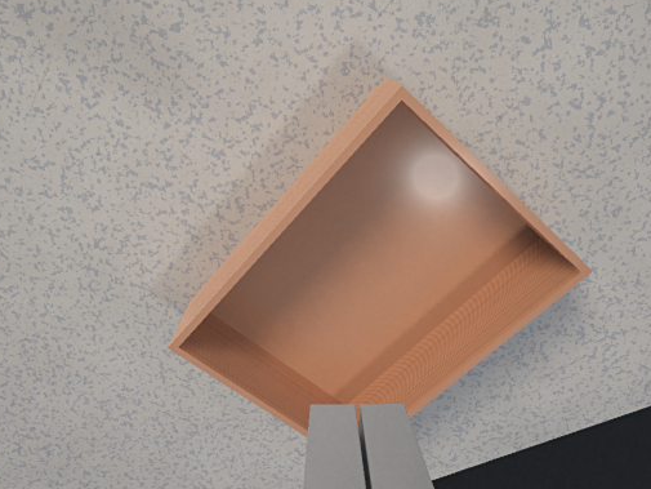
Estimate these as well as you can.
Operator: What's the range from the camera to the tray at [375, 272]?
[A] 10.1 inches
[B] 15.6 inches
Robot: [A]
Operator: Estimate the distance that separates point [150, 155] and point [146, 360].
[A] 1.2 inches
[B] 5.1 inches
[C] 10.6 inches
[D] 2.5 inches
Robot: [B]
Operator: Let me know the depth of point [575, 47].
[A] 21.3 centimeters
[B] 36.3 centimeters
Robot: [A]
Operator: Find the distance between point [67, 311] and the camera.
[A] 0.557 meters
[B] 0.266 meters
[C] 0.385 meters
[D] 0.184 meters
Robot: [B]
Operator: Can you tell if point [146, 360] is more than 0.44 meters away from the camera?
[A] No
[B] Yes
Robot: [A]
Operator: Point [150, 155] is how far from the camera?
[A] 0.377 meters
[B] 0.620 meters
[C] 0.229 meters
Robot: [C]
